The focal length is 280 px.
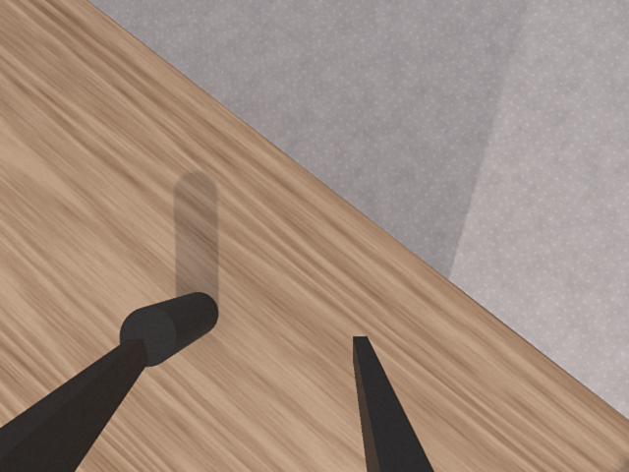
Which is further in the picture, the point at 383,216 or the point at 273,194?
the point at 383,216

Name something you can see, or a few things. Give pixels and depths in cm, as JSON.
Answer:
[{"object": "cylinder", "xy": [170, 324], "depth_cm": 19.6}]

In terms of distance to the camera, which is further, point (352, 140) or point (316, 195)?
point (352, 140)

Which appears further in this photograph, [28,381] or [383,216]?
[383,216]

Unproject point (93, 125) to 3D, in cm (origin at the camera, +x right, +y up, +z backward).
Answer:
(-23.0, 11.5, -28.8)

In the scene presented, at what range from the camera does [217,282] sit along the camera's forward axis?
0.887ft

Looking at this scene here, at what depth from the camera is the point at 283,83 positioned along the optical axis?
1133mm

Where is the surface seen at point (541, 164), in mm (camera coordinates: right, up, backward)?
(862, 271, -1053)

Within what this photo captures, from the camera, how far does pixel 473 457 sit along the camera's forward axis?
0.25 meters

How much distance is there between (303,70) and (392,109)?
15.70 inches

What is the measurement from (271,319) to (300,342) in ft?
0.12

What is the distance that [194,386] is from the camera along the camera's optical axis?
0.27 metres

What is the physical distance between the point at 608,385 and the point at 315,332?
4.463 feet

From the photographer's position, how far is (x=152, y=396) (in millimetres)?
267

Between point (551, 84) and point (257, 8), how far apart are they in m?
1.21

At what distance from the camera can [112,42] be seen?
29.2 centimetres

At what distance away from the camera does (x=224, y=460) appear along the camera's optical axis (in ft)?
0.85

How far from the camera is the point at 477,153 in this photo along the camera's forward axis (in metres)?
1.07
